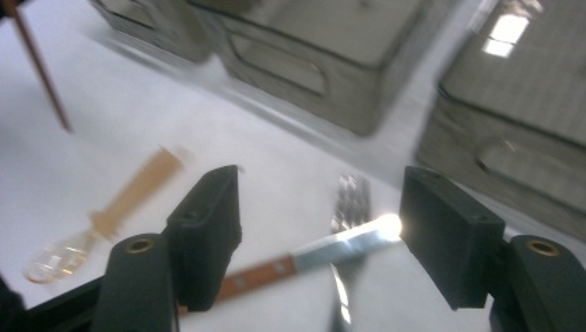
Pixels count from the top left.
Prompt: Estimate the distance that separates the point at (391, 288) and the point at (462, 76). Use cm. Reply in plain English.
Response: The straight-line distance between the point at (391, 288) and the point at (462, 76) is 16.7 centimetres.

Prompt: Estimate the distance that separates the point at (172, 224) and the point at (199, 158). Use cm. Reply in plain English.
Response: The straight-line distance between the point at (172, 224) and the point at (199, 158) is 18.5 centimetres.

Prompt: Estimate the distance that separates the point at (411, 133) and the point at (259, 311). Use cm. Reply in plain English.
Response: The straight-line distance between the point at (411, 133) and the point at (259, 311) is 16.2 centimetres.

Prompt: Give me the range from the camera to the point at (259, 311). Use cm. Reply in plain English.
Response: Seen from the camera, the point at (259, 311) lies at a depth of 18.7 centimetres.

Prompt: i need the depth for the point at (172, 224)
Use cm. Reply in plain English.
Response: From the viewpoint of this photo, the point at (172, 224) is 6.7 centimetres away.

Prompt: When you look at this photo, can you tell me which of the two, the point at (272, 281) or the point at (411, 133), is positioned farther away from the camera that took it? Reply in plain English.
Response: Of the pair the point at (272, 281) and the point at (411, 133), the one farther out is the point at (411, 133).

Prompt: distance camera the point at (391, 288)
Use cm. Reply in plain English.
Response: From the lens, the point at (391, 288) is about 18.1 centimetres away.

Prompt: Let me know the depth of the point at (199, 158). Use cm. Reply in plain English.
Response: The distance between the camera and the point at (199, 158) comes out to 24.5 centimetres.

